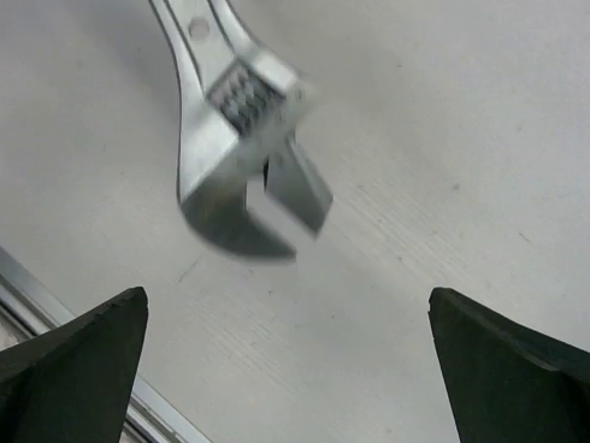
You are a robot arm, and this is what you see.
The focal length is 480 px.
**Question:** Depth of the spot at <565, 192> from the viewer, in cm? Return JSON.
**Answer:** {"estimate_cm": 35.0}

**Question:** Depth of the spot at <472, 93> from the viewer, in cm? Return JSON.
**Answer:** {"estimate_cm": 35.5}

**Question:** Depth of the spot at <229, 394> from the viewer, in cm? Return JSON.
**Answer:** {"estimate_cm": 35.2}

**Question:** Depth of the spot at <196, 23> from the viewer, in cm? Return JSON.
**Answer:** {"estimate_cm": 15.2}

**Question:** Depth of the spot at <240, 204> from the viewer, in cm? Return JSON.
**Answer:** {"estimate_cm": 16.5}

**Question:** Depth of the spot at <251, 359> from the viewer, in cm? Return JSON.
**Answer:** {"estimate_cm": 35.2}

